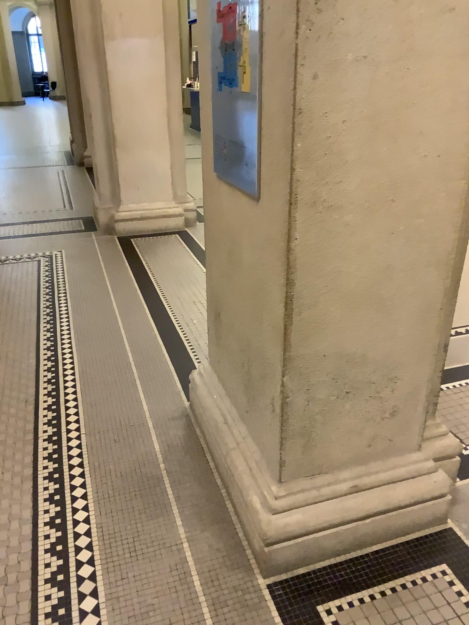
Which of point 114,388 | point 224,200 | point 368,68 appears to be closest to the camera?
point 368,68

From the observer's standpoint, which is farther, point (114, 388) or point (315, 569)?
point (114, 388)

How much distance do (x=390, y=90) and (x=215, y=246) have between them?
0.98 meters

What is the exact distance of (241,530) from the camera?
6.13 ft

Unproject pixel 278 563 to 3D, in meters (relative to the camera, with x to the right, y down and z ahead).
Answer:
(0.15, 0.86, 1.73)

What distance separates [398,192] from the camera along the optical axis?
1.40 metres

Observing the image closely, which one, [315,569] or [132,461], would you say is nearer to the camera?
[315,569]

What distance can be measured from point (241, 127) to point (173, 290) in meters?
2.42

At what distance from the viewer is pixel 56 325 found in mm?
3391

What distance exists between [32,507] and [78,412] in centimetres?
61

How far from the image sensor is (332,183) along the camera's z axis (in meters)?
1.33

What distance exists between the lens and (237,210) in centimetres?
171

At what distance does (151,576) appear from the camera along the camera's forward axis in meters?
1.71

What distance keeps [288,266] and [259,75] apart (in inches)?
19.6

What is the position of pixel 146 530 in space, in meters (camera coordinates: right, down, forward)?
(-0.31, 0.81, 1.88)

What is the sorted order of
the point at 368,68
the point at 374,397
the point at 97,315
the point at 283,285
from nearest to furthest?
the point at 368,68 < the point at 283,285 < the point at 374,397 < the point at 97,315

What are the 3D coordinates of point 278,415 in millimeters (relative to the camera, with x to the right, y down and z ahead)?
(142, 345, 1640)

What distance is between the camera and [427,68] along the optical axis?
1.28 metres

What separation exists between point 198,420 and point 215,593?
870 mm

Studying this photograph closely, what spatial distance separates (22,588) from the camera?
1681mm

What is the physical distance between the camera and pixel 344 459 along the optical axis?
5.73 feet

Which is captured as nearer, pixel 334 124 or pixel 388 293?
pixel 334 124

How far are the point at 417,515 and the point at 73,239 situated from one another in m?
4.05
